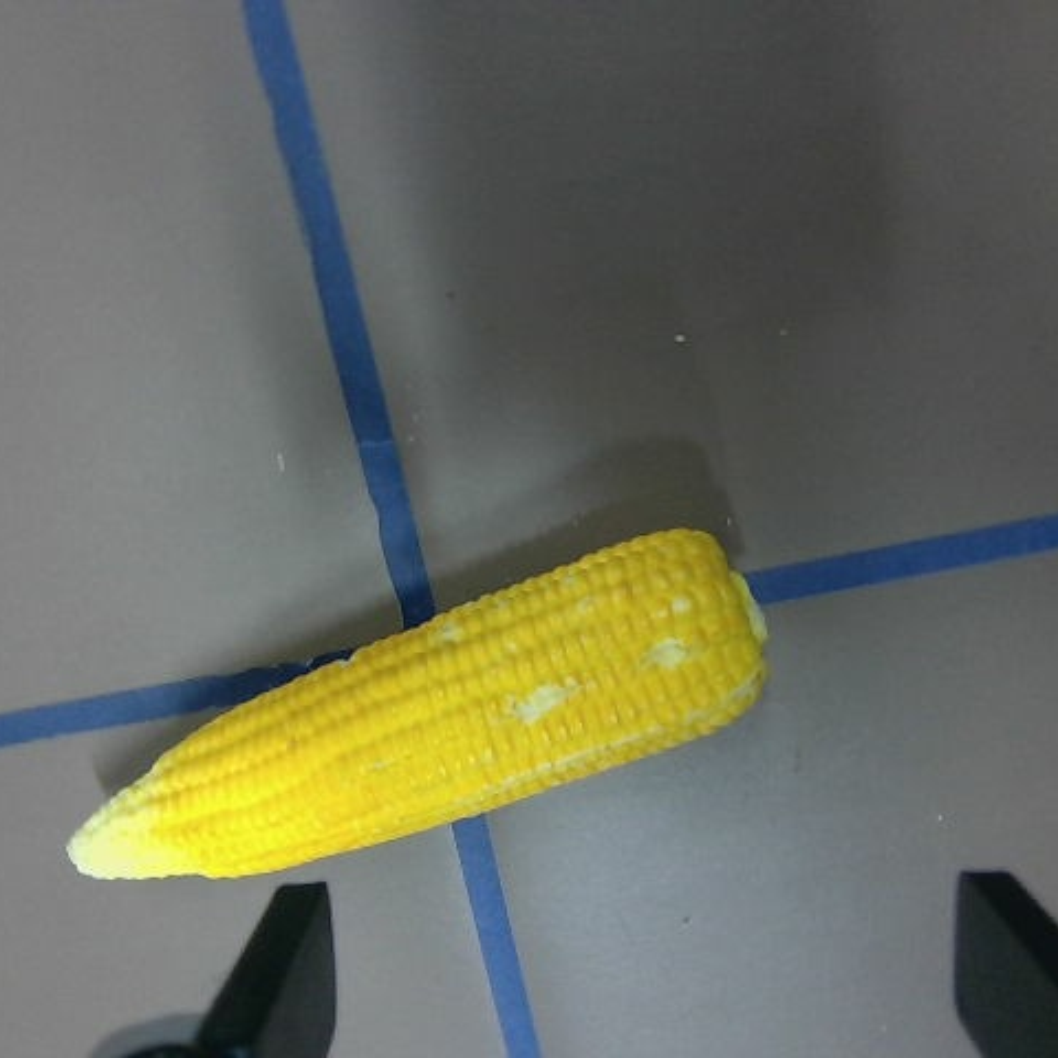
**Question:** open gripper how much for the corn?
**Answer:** 0.05 meters.

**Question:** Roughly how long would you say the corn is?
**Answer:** 0.19 meters.

